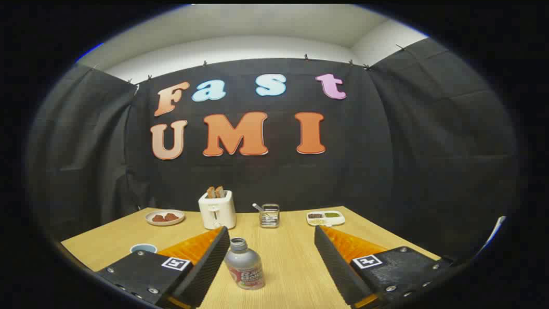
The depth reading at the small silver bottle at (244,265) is 9.3 inches.
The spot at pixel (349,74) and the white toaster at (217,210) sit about 50.7 inches from each other.
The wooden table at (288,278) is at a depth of 12.3 inches.
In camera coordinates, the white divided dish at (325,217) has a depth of 27.5 inches.
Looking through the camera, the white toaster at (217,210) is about 24.1 inches away.
